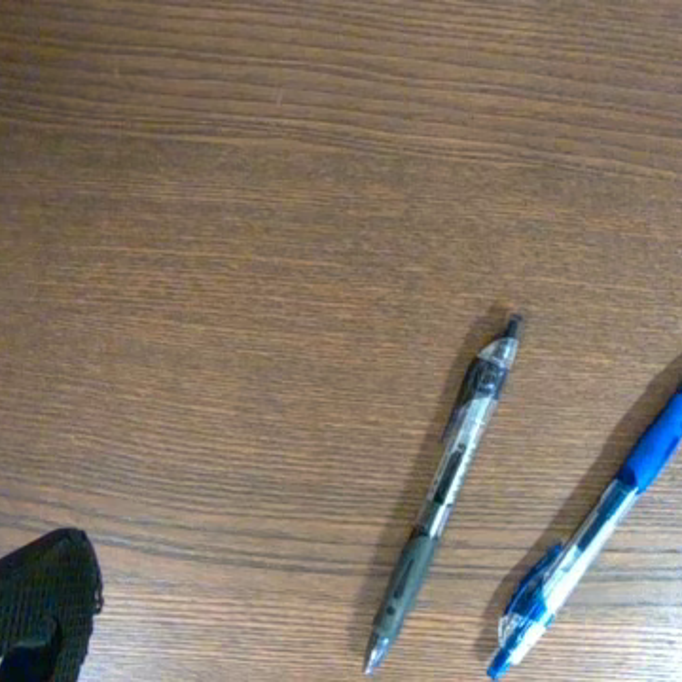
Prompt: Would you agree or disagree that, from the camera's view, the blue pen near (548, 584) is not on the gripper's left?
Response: agree

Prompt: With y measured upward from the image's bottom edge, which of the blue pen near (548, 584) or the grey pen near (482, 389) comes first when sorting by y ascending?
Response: the blue pen

